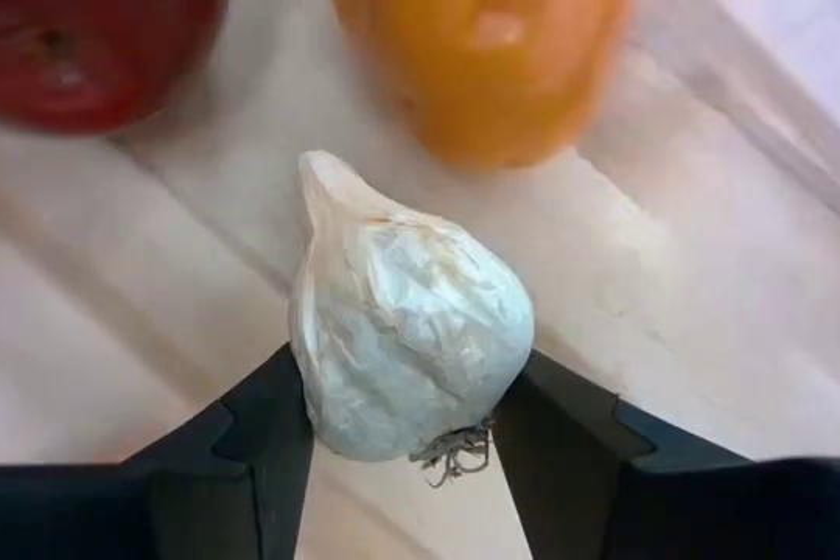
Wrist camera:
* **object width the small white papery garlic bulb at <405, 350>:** 0.04 meters
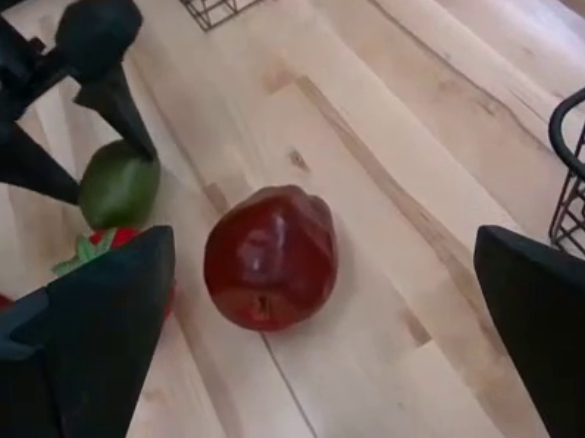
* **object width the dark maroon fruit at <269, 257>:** 0.07 meters
